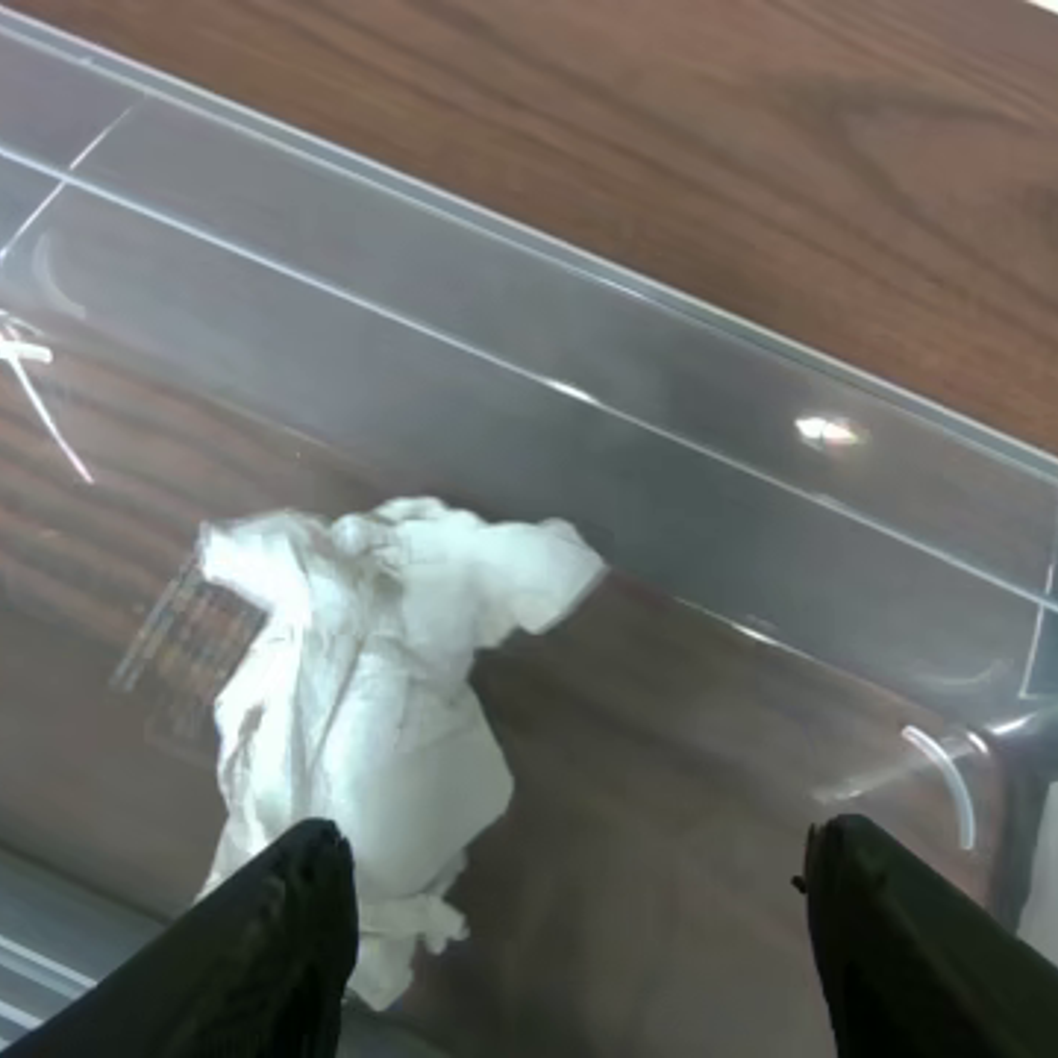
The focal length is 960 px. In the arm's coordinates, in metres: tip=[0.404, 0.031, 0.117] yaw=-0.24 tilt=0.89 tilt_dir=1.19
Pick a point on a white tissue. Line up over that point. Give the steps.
White tissue: pixel (395, 589)
Going straight down, the gripper lands at: (470, 916)
Offset right in the image ≈ -0.021 m
Offset up in the image ≈ 0.066 m
Image right, in the arm's axes = (cos(yaw), sin(yaw)) = (cos(-0.24), sin(-0.24)) = (0.971, -0.238)
Image up, in the arm's axes = (-sin(yaw), cos(yaw)) = (0.238, 0.971)
Move = offset right × image right + offset up × image up = -0.021 × (0.971, -0.238) + 0.066 × (0.238, 0.971) = (-0.005, 0.069) m
Goal = tip + move = (0.404, 0.031) + (-0.005, 0.069) = (0.399, 0.100) m
Length of the move = √((-0.005)² + 0.069²) = 0.069 m
Already lined up (within 0.02 m)? 0.069 ≥ 0.02, so no
